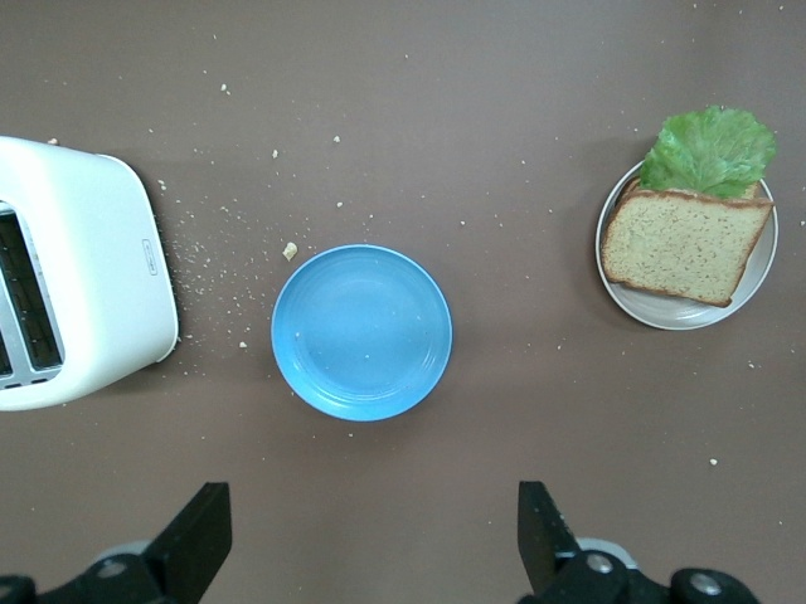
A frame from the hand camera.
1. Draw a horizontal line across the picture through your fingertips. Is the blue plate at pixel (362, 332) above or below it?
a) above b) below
a
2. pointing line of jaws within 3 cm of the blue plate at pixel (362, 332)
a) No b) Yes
a
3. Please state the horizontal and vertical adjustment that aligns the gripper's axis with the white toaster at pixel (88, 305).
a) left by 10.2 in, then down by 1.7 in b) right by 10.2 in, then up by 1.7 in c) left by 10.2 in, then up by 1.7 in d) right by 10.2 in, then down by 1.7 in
c
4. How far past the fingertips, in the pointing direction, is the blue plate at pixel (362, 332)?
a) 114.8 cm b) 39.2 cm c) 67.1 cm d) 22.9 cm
b
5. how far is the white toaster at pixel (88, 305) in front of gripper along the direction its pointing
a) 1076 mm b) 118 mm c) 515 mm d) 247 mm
d
